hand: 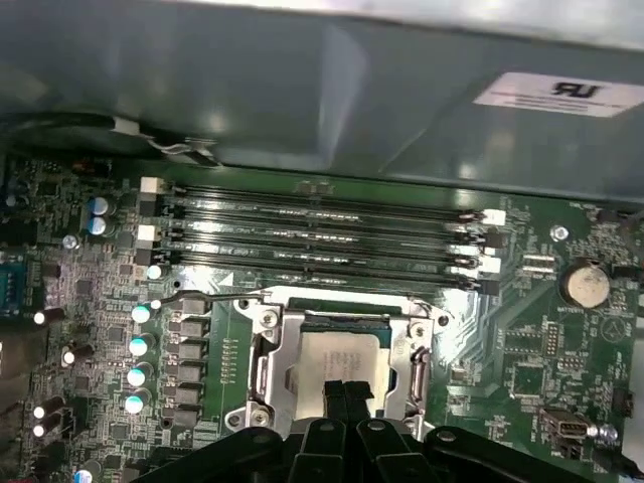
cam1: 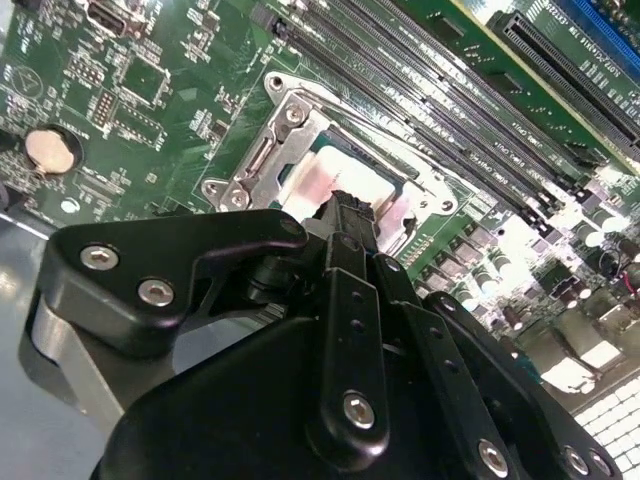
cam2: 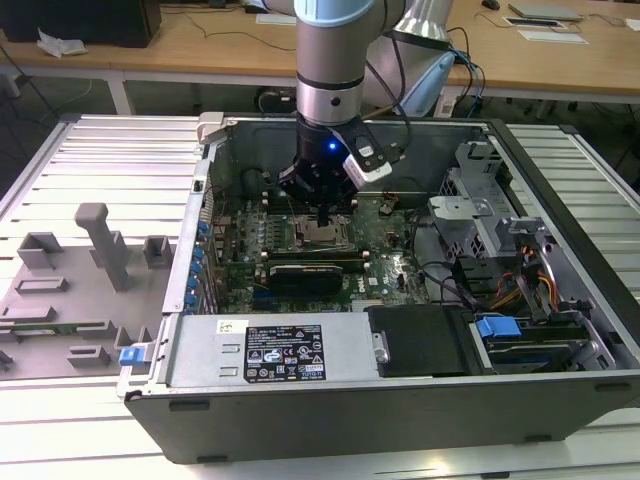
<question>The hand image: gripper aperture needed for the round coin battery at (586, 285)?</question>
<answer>A grasp on the round coin battery at (586, 285) requires a jaw opening of about 0.9 inches.</answer>
